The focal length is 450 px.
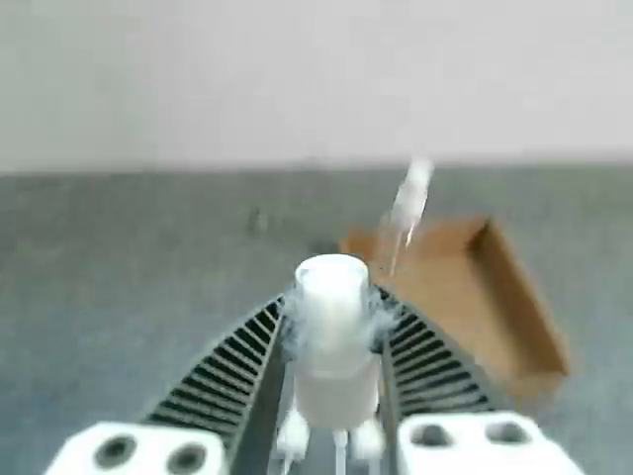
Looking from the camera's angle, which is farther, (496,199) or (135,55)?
(496,199)

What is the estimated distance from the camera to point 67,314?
16.46 inches

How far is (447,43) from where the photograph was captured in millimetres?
484

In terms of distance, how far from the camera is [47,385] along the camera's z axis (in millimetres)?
368

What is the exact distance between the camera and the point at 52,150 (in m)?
0.548

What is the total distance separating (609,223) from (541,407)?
0.902 feet

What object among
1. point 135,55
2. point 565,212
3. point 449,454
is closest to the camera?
point 449,454

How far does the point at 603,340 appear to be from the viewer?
418 mm

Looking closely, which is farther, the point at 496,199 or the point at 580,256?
the point at 496,199

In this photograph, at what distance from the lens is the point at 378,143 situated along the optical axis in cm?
57.2

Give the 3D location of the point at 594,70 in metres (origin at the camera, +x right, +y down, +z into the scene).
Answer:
(0.322, -0.193, 0.518)

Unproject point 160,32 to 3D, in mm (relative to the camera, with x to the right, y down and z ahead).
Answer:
(-159, -208, 456)

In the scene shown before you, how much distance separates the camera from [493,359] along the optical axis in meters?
0.413

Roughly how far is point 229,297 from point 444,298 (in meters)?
0.218

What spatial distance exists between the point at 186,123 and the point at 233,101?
0.065 metres

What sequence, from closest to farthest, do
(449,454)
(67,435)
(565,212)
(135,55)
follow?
(449,454) → (67,435) → (135,55) → (565,212)

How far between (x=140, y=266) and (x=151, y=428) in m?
0.416

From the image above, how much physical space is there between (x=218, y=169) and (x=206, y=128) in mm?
62

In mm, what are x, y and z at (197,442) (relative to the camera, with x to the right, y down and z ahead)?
(-20, 34, 74)

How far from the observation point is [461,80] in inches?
20.34

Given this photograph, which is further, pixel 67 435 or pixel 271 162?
pixel 271 162

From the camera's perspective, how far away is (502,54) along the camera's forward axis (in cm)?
49.8

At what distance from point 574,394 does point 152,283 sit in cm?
39.8
